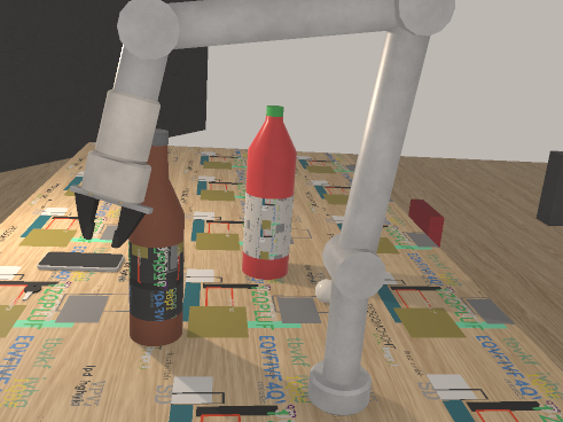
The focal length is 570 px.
What distance is the phone at <81, 262> from the camera at?
Options: 41.2 inches | 24.4 inches
Answer: 41.2 inches
Looking at this photo, what's the depth of the bottle at <157, 257>?
Options: 30.2 inches | 20.5 inches | 14.0 inches | 44.5 inches
Answer: 30.2 inches
Would you say the surface at <446, 354> or the surface at <397, 221> is farther from the camera?
Options: the surface at <446, 354> | the surface at <397, 221>
Answer: the surface at <397, 221>
Give the depth of the surface at <166, 203> relative to the camera.
Options: 62.6 inches | 29.9 inches
Answer: 29.9 inches
Please tell me the depth of the surface at <421, 13> as seen from the camera.
Options: 10.7 inches | 2.6 inches | 5.2 inches | 21.9 inches
Answer: 21.9 inches
quick q: the surface at <135, 295> under 20 inches from the cam?
Options: No | Yes
Answer: No
What's the depth to the surface at <252, 28>?
Options: 35.8 inches | 22.2 inches | 13.8 inches | 8.5 inches
Answer: 22.2 inches
